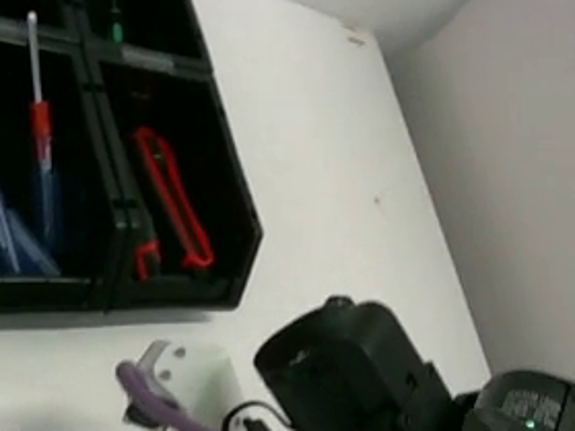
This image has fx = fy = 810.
which farther the spot at pixel (54, 50) or the spot at pixel (435, 85): the spot at pixel (435, 85)
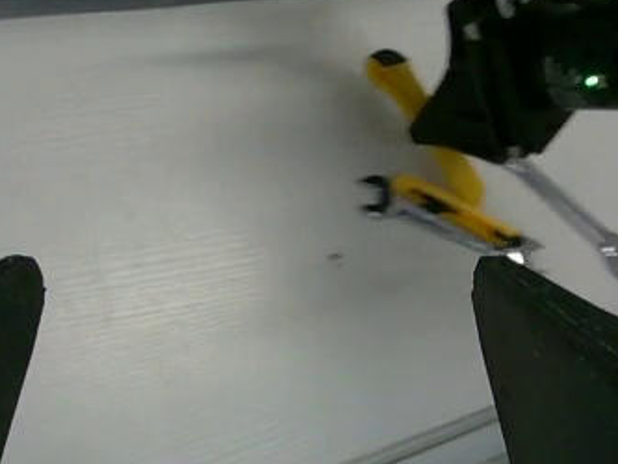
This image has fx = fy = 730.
which farther the spot at pixel (134, 127) or the spot at pixel (609, 333): the spot at pixel (134, 127)
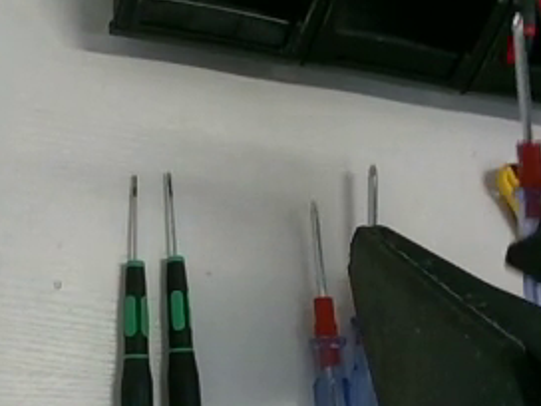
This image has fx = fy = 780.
which farther the spot at pixel (370, 209) or the spot at pixel (239, 349): the spot at pixel (370, 209)
